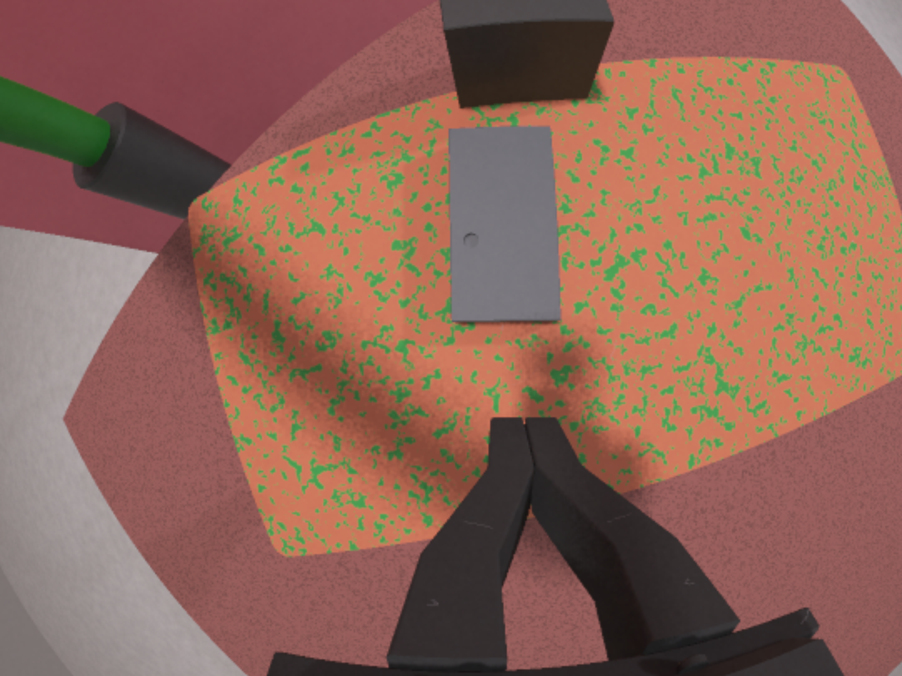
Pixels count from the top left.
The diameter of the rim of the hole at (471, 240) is 9 mm.
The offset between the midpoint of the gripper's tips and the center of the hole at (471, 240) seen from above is 86 mm.
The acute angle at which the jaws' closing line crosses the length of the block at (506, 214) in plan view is 89 deg.
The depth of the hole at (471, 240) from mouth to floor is 3 mm.
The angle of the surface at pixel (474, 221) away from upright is 90 deg.
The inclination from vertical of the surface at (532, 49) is 0 deg.
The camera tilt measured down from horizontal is 83 deg.
